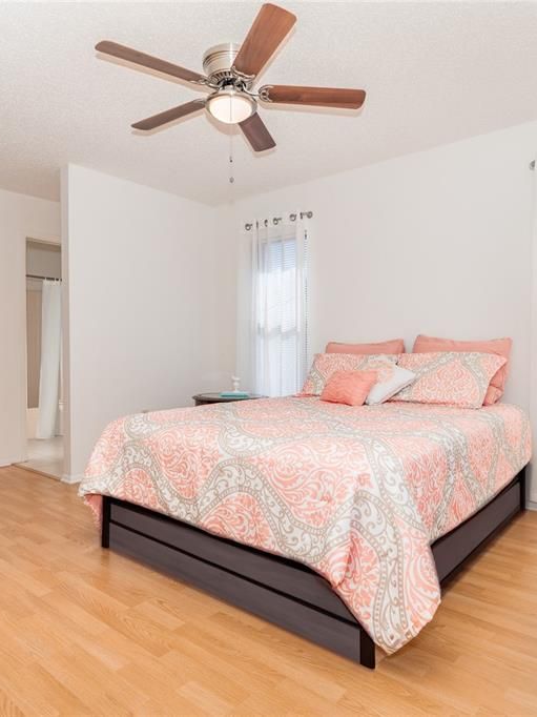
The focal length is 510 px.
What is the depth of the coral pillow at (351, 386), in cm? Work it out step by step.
Edge pixels: (320, 399), (377, 373)
True span ≈ 39.5 cm
Apparent span = √((377 - 320)² + (399 - 373)²) = 63 px
Distance from the camera = focal length · true span / apparent span = 510 · 39.5 / 63 = 319.8 cm
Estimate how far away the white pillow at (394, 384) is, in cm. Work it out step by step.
Edge pixels: (366, 404), (411, 370)
True span ≈ 35.2 cm
Apparent span = √((411 - 366)² + (404 - 370)²) = 56 px
Distance from the camera = focal length · true span / apparent span = 510 · 35.2 / 56 = 320.6 cm
